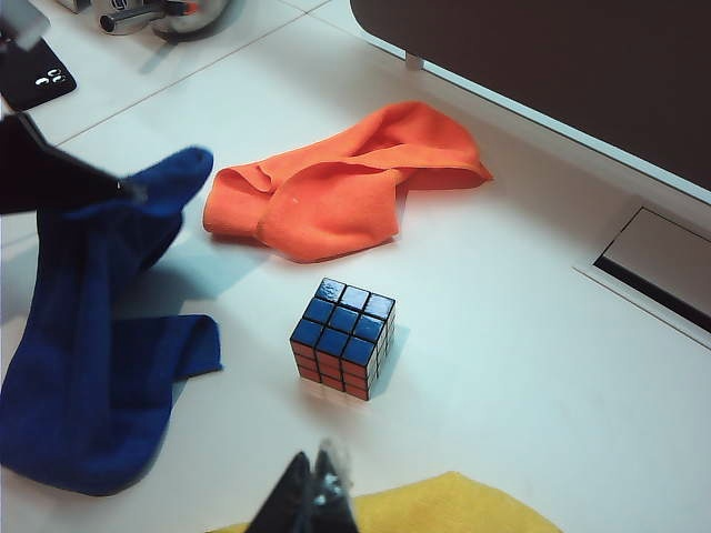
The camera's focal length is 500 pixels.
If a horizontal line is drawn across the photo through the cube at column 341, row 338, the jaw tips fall below it.
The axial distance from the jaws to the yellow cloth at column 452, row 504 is 119 millimeters.
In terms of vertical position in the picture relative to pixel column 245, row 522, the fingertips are further up.
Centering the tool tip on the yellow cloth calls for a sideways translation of 60 millimeters right.
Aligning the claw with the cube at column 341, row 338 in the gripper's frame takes 9 millimeters left and 140 millimeters down.
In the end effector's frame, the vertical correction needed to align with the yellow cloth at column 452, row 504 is 193 millimeters down.
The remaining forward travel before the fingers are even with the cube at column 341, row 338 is 204 millimeters.
